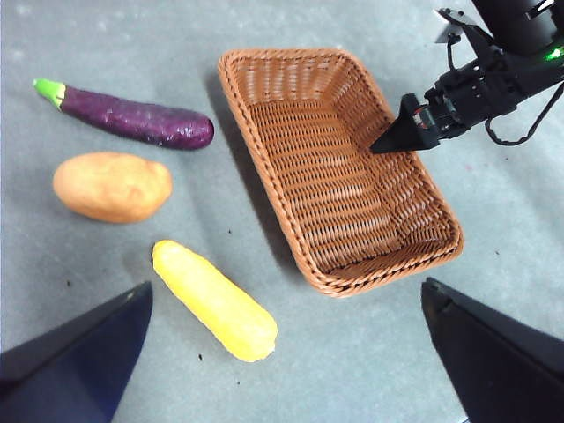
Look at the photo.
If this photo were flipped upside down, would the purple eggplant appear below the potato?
yes
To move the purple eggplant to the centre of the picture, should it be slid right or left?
right
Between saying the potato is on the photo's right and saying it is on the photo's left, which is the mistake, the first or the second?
the first
